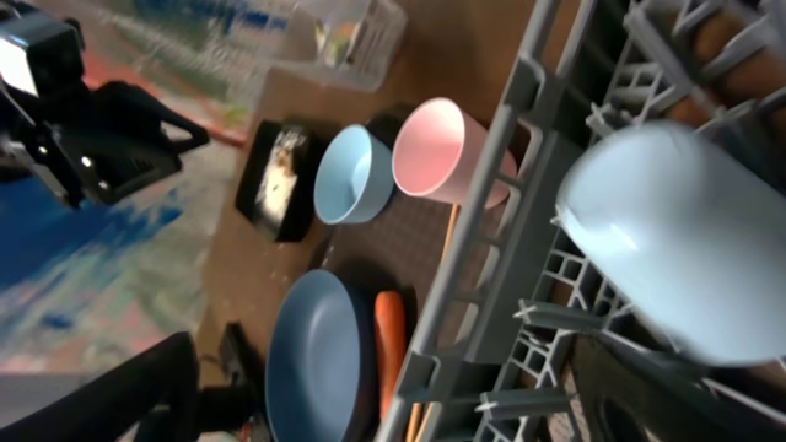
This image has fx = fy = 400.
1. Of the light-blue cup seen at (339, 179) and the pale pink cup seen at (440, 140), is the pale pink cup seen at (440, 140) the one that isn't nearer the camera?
No
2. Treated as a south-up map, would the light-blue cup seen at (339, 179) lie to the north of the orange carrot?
No
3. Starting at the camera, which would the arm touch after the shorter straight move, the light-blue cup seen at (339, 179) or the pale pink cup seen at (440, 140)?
The pale pink cup
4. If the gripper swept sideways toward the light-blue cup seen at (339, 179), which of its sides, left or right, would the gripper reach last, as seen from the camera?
Left
